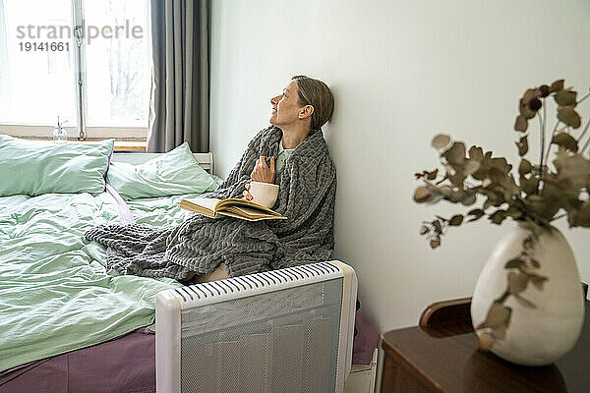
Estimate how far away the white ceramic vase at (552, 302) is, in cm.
70.8
